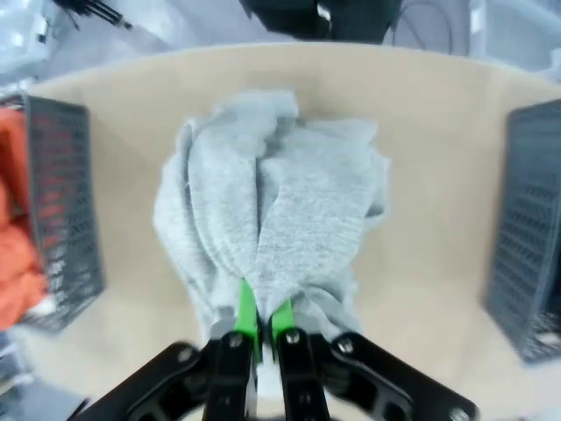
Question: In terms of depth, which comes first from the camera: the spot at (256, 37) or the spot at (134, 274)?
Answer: the spot at (134, 274)

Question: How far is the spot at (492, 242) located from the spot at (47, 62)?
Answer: 194.5 cm

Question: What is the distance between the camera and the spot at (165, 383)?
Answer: 8.4 cm

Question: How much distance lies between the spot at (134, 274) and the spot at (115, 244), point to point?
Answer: 5.1 cm

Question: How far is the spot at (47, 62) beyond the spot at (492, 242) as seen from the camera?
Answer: 86.9 cm

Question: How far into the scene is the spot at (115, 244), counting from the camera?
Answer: 40.9 cm

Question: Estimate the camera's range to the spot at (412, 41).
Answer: 107.3 cm

